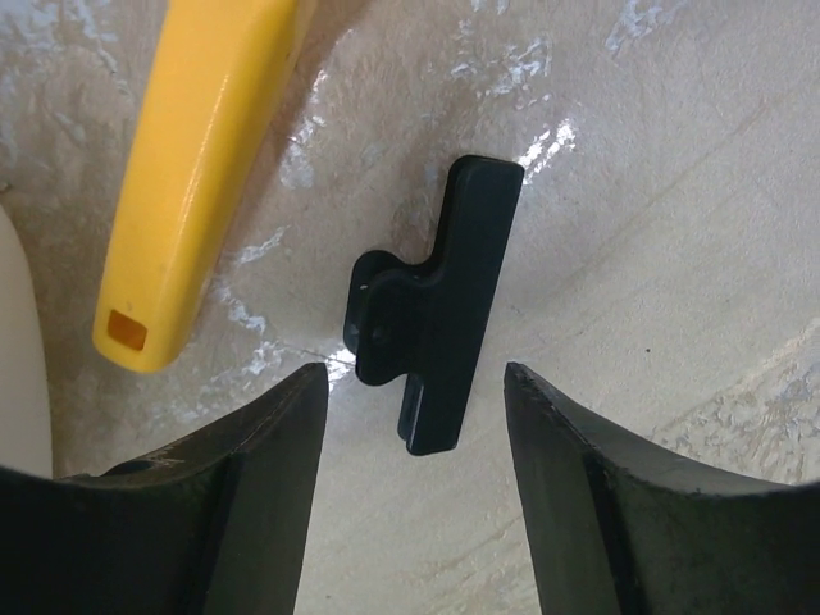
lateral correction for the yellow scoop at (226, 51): 3.6 cm to the left
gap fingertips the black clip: 1.7 cm
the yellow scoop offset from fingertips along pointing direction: 1.9 cm
